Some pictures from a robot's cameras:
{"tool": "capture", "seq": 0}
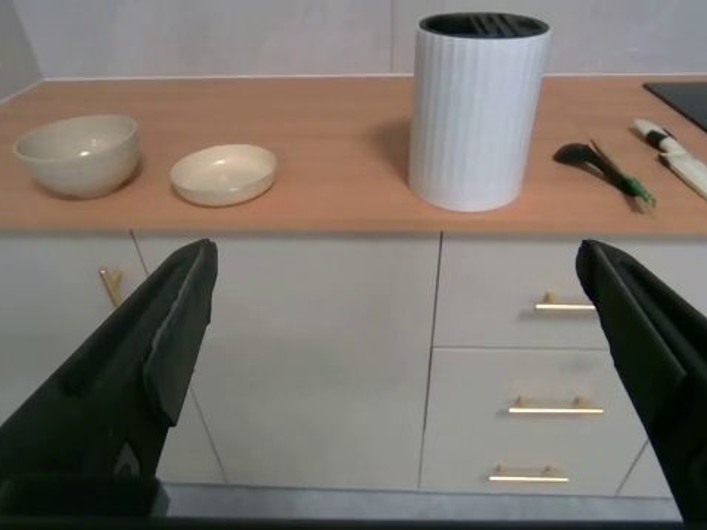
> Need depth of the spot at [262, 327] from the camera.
~66.8 cm
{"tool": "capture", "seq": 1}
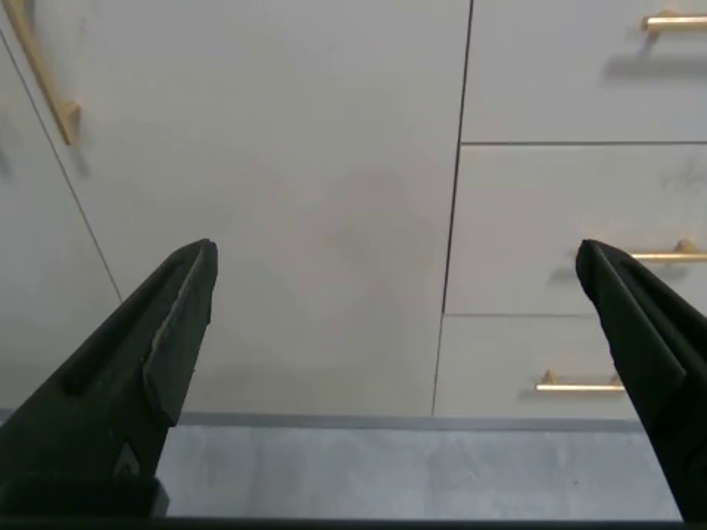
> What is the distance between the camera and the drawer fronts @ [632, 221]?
~45.3 cm
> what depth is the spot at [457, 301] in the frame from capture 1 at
~52.2 cm
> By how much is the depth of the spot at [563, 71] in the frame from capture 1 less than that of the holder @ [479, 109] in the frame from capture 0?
9.1 cm
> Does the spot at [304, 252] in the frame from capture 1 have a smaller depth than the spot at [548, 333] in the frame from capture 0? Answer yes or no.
yes
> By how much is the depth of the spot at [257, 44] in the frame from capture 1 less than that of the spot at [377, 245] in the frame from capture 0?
18.6 cm
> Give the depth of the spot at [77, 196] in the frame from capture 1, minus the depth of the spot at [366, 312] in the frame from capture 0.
-15.7 cm
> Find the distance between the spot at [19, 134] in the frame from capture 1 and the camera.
~43.8 cm
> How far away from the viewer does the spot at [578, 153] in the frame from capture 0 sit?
~60.8 cm
